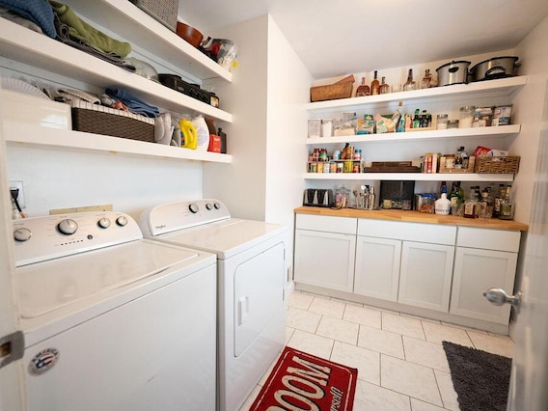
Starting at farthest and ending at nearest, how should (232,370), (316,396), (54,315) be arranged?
(316,396) > (232,370) > (54,315)

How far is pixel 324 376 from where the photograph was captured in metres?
1.57

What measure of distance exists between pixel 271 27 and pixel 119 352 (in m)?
2.26

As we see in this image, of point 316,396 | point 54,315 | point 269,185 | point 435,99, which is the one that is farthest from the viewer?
point 435,99

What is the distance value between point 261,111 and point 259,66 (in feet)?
1.18

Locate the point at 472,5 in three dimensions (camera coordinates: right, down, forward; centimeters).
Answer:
(141, -143, 181)

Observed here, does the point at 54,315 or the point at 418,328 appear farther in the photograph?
the point at 418,328

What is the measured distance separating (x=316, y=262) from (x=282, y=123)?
1466 millimetres

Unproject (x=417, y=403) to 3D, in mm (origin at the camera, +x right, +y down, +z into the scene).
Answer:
(814, 1134, 1430)

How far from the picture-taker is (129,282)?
78 cm

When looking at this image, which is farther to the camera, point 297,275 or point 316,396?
point 297,275

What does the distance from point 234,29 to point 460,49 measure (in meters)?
2.12

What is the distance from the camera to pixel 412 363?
5.69ft

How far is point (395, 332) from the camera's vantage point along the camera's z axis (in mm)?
2079

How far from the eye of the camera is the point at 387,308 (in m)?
2.45

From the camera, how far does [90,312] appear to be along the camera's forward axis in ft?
2.08

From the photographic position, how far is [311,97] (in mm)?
2883

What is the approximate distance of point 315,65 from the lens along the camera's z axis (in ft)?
8.86

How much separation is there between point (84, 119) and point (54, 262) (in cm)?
64

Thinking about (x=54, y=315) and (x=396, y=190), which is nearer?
(x=54, y=315)

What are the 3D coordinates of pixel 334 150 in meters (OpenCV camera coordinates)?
(0.73, -0.68, 3.03)

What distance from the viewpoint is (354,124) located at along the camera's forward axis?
9.18ft

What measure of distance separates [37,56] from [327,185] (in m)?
2.73
